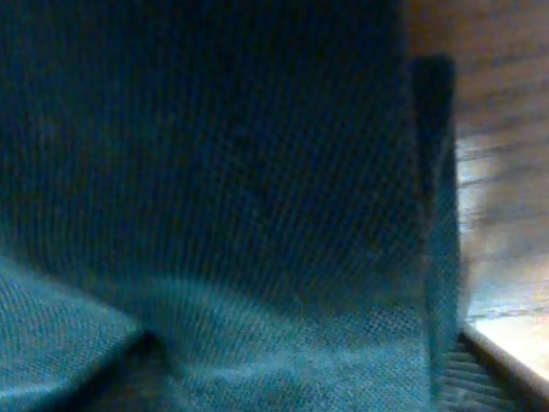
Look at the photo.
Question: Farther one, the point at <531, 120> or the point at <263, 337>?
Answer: The point at <263, 337>.

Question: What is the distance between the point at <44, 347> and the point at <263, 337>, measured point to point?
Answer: Approx. 4.5 cm.

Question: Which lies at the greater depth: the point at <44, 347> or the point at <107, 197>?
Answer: The point at <44, 347>.

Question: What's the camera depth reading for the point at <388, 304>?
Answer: Approx. 7.7 cm.

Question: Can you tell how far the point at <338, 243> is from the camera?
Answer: Approx. 6.9 cm.

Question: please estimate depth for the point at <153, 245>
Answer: Approx. 7.3 cm.

